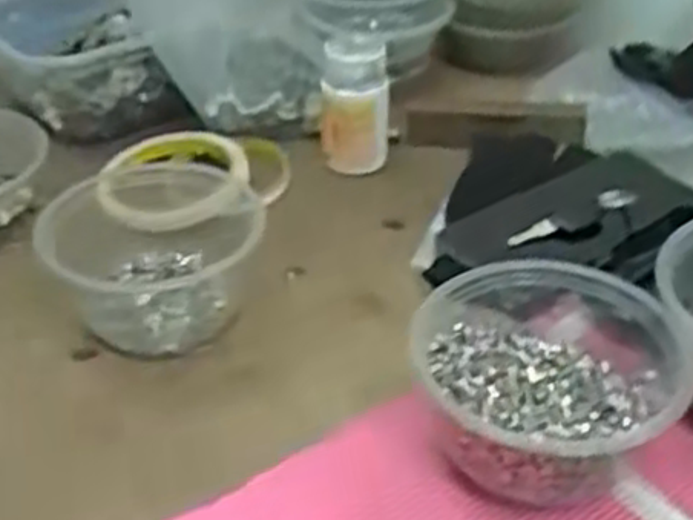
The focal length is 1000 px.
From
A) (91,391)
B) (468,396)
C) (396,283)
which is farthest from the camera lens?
(396,283)

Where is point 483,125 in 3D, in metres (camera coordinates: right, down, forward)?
(0.092, -0.091, 0.674)

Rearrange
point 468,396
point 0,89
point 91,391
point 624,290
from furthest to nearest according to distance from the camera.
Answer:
point 0,89, point 91,391, point 624,290, point 468,396

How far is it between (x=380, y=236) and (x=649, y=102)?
24.0cm

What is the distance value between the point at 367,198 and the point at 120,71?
18.3 centimetres

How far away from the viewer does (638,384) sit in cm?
44.7

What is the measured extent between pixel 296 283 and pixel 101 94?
0.202 m

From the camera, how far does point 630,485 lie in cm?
42.9

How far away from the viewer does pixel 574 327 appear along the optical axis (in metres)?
0.527

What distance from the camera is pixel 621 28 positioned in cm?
76.9

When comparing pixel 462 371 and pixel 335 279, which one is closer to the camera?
pixel 462 371

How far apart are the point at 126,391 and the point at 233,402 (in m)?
0.053

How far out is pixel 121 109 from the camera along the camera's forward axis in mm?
680

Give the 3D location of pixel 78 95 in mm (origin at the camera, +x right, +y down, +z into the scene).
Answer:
(-178, -109, 661)

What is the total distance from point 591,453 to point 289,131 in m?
0.378

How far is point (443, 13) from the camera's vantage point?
71.3cm

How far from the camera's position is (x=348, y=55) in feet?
2.031

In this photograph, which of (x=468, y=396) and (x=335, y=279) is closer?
(x=468, y=396)

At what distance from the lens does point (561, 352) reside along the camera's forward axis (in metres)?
0.452

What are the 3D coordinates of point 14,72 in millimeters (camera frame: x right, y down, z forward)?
(-233, -131, 699)

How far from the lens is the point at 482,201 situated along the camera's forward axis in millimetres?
610

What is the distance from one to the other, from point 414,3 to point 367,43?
0.102 m

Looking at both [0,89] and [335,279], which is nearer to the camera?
[335,279]
